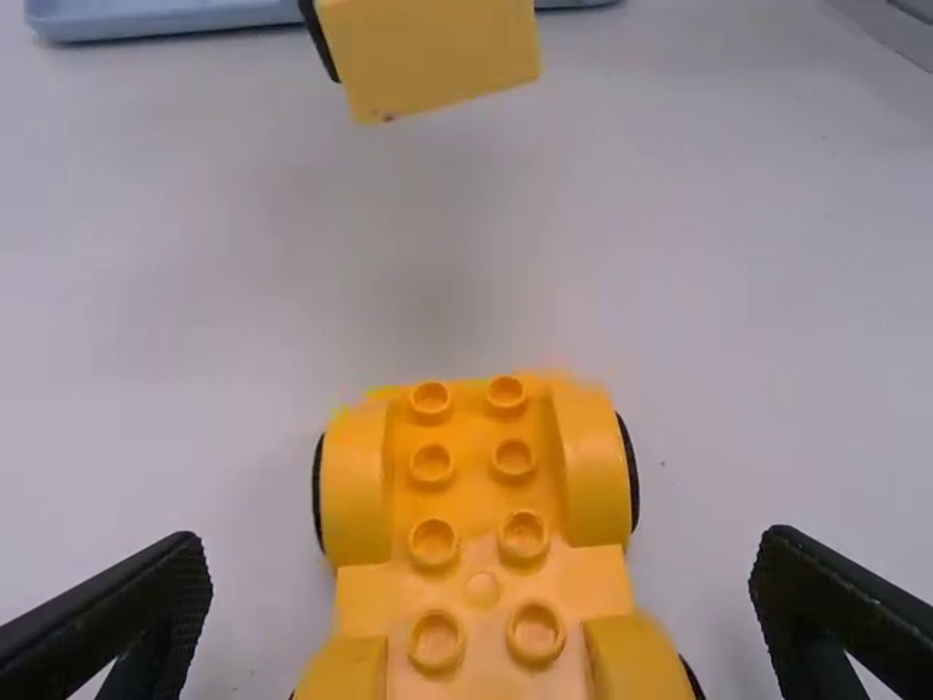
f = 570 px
Projected onto the approach axis, the distance from the fingertips to the paler yellow block near (410,57) comes to 4.8 centimeters.
Relative to where the gripper currently aims, the paler yellow block near (410,57) lies 1.3 centimeters to the left and 7.6 centimeters up.
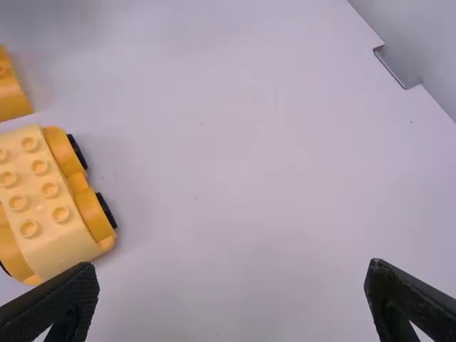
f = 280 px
Projected onto the approach axis, the distance from the fingertips to the yellow block near (15,105) comes to 13.2 centimeters.
Relative to where the gripper currently aims, the yellow block near (15,105) lies 15.6 centimeters to the left and 3.0 centimeters up.
